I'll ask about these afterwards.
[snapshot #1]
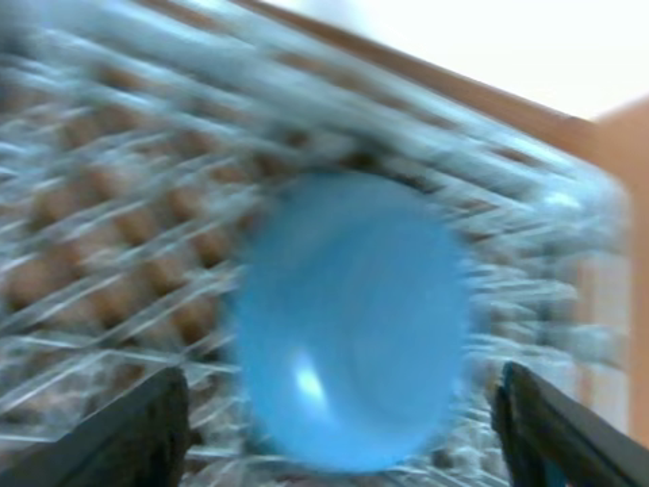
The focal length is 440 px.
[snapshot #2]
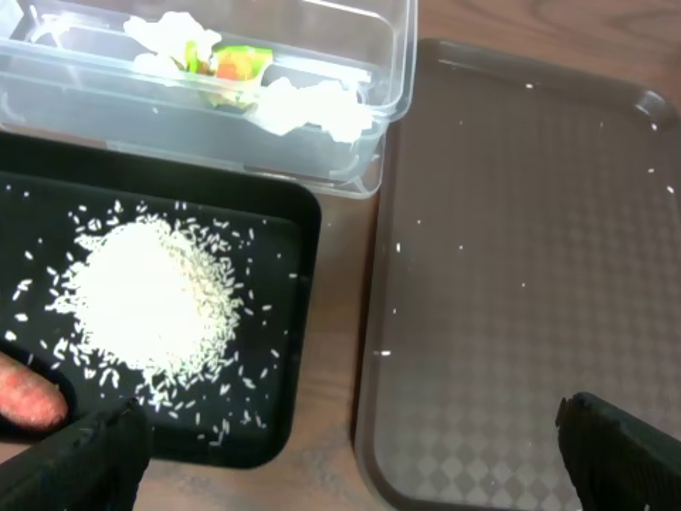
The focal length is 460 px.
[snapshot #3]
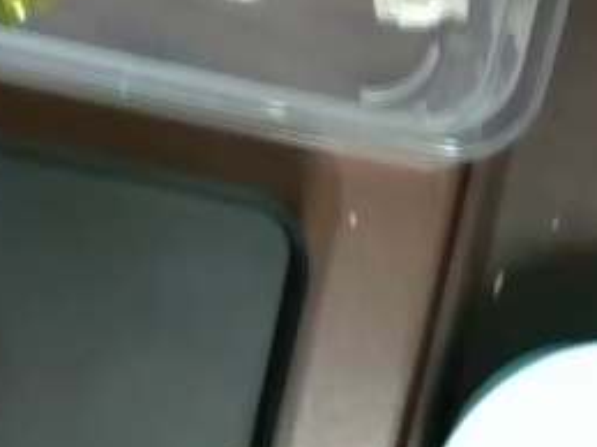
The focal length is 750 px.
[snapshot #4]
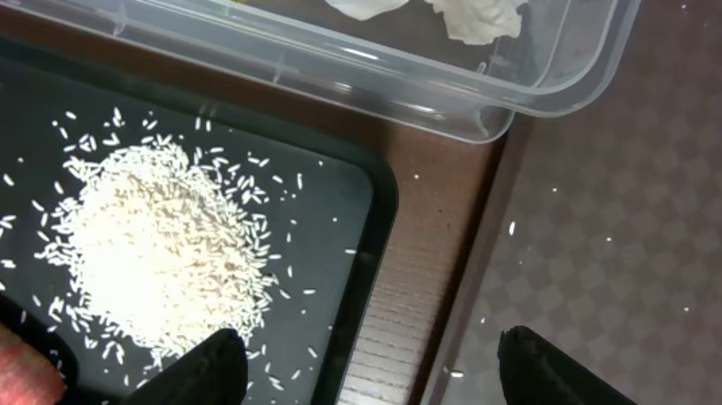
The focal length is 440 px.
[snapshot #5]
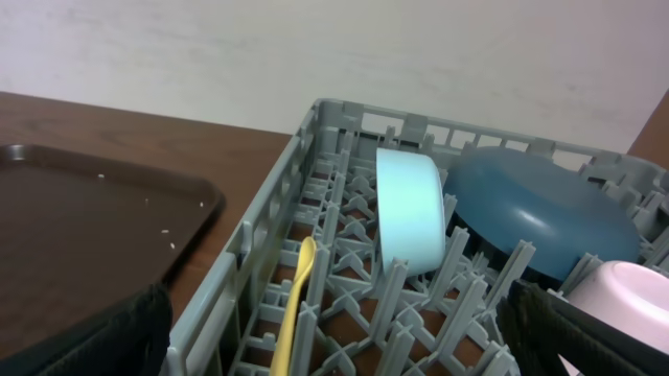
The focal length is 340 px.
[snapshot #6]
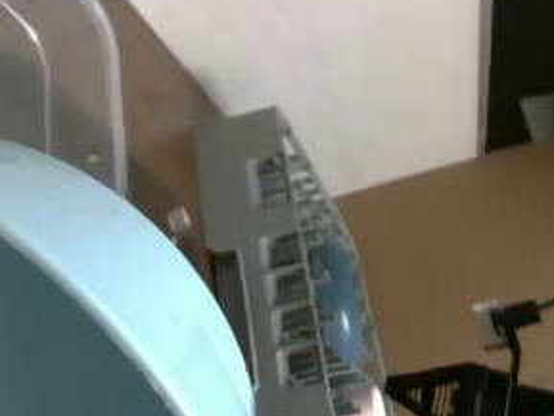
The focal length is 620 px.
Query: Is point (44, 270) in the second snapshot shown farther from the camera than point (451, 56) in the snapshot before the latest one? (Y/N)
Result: N
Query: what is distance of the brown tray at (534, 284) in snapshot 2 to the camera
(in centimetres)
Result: 37.2 centimeters
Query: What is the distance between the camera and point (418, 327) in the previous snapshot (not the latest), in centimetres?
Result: 27.8 centimeters
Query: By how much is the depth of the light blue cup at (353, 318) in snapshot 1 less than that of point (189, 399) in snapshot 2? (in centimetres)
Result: 4.7 centimeters
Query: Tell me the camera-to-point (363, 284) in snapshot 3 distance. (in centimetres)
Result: 27.2 centimeters
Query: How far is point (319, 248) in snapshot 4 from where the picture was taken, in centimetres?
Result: 23.2 centimeters
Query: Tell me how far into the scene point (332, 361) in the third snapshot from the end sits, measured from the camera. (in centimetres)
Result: 23.7 centimeters
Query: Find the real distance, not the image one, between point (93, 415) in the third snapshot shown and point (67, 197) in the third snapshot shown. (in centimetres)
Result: 7.7 centimeters
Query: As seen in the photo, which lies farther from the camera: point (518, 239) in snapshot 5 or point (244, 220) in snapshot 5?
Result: Point (518, 239) in snapshot 5
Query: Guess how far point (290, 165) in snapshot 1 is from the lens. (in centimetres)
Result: 35.0 centimeters
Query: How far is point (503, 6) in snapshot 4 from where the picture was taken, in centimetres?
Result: 18.5 centimeters
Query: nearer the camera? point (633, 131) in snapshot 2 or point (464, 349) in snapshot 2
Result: Point (464, 349) in snapshot 2
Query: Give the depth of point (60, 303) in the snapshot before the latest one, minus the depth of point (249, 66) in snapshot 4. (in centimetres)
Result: 3.9 centimeters
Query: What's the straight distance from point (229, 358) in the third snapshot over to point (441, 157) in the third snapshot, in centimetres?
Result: 10.4 centimeters
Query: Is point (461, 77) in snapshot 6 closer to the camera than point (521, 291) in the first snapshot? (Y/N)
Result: N
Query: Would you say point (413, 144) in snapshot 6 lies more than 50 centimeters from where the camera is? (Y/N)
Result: Y
